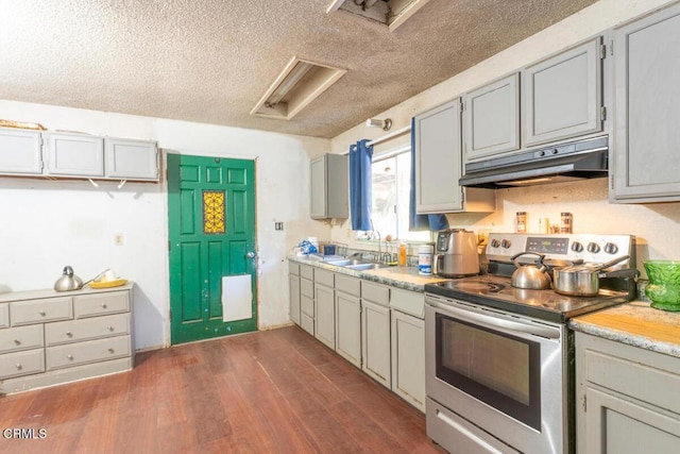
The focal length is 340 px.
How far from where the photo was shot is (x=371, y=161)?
370 cm

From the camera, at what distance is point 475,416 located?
5.73 feet

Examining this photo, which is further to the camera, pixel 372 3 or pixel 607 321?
pixel 372 3

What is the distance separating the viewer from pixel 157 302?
372cm

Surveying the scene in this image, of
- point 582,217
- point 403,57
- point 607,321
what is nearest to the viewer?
point 607,321

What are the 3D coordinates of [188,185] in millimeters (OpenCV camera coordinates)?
(-1716, -470, 3836)

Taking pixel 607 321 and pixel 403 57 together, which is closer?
pixel 607 321

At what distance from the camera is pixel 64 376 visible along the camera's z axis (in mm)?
2922

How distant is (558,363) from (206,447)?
1959mm

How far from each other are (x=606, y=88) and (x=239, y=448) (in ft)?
8.94

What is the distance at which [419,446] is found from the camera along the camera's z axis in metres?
2.00

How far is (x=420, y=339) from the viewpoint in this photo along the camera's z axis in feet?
7.18

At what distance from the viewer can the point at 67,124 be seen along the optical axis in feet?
11.0

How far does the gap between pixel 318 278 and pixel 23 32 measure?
2829 millimetres

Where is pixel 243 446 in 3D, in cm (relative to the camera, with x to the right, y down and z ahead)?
(-58, 131, 203)

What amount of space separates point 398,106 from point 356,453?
2915mm

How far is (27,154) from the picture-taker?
9.74 feet

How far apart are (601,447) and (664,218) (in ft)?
3.67

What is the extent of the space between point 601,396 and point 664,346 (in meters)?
0.32

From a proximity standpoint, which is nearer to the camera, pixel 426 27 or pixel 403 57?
pixel 426 27

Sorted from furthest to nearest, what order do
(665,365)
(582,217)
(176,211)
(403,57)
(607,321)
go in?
(176,211), (403,57), (582,217), (607,321), (665,365)

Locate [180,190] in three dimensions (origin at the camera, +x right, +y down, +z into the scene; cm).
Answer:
(-179, -41, 379)

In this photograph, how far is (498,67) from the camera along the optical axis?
2.40 m
